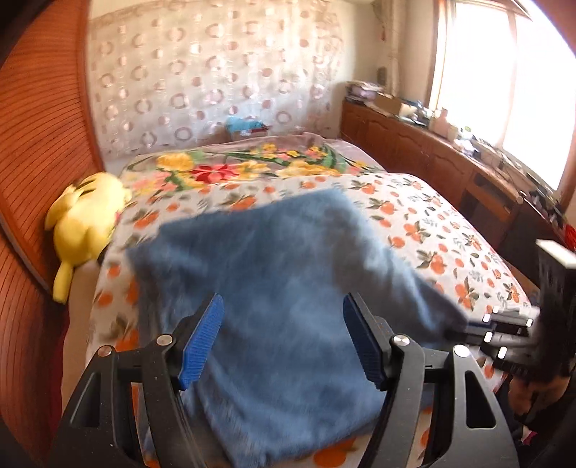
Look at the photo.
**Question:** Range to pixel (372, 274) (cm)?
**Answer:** 20.6 centimetres from the camera.

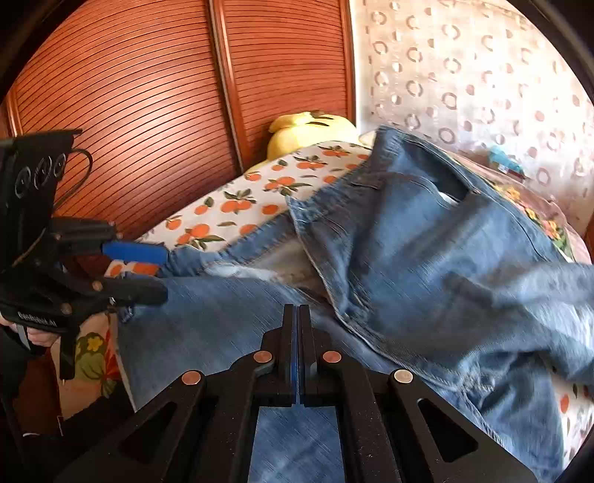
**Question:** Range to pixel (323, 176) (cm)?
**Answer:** 31.9 centimetres from the camera.

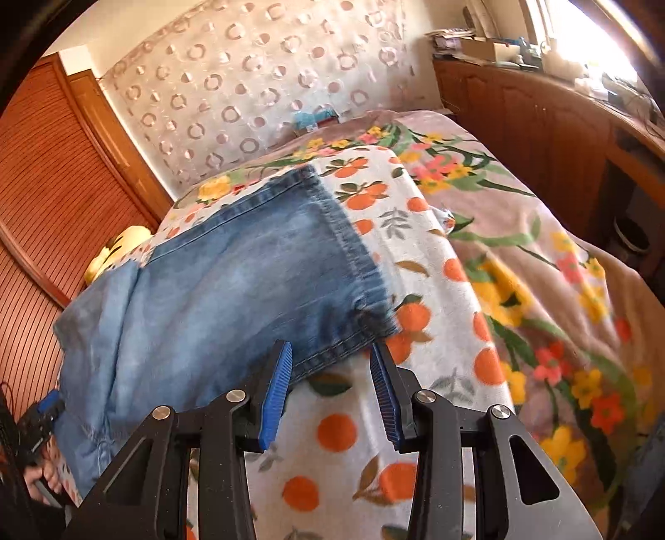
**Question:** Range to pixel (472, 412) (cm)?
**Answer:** 7.1 centimetres from the camera.

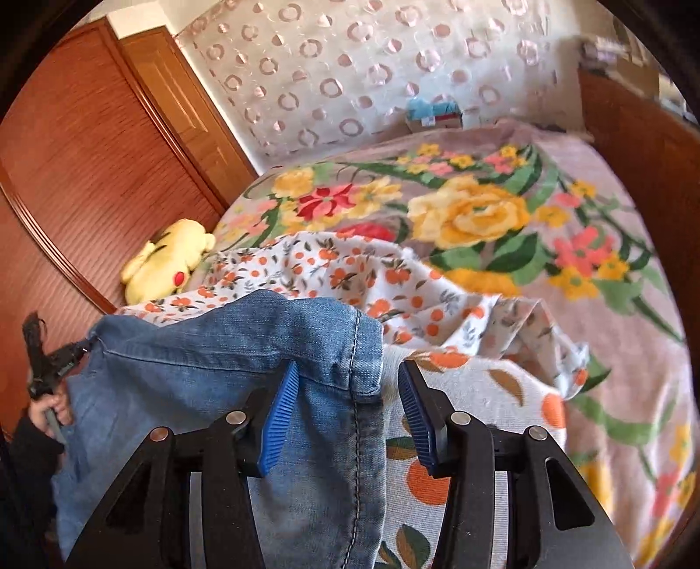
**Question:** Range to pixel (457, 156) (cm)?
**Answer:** 70.0 centimetres from the camera.

